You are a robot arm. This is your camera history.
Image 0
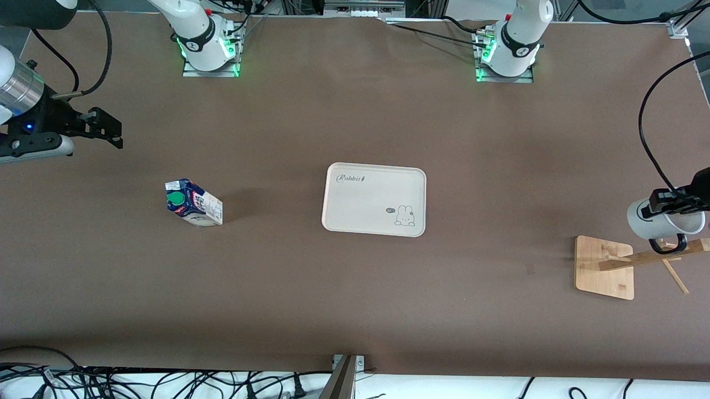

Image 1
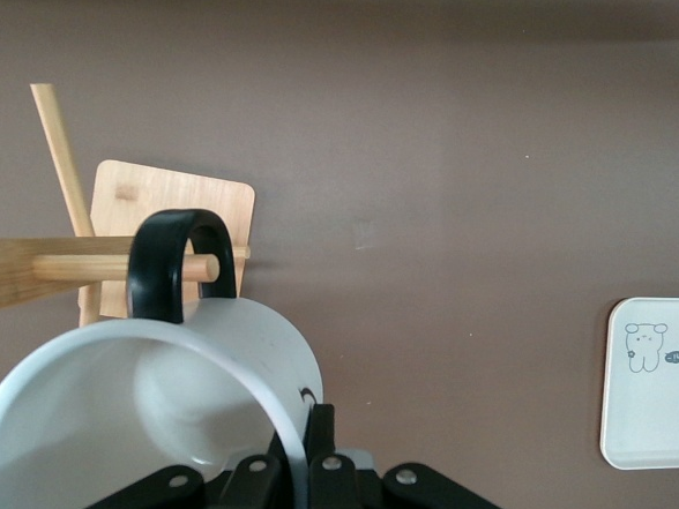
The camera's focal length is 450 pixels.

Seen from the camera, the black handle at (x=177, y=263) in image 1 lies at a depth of 0.131 m.
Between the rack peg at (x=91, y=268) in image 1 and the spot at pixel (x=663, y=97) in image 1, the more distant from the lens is the spot at pixel (x=663, y=97) in image 1.
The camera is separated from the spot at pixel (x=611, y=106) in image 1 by 0.544 m.
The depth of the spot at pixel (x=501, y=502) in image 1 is 0.545 m.
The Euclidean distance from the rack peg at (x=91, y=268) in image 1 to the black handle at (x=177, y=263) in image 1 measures 0.088 m.
